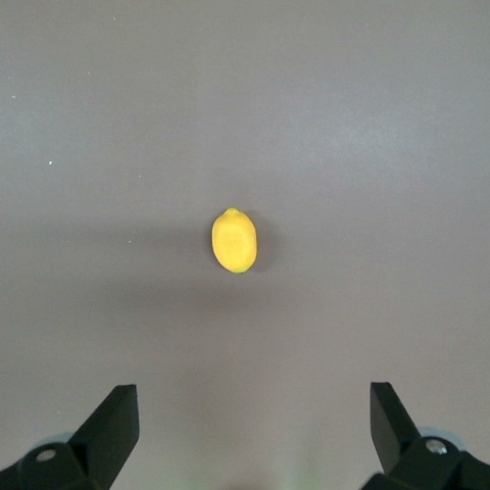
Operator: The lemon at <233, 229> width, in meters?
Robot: Probably around 0.060 m.
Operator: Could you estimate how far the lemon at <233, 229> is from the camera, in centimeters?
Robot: 53.3 cm or so.
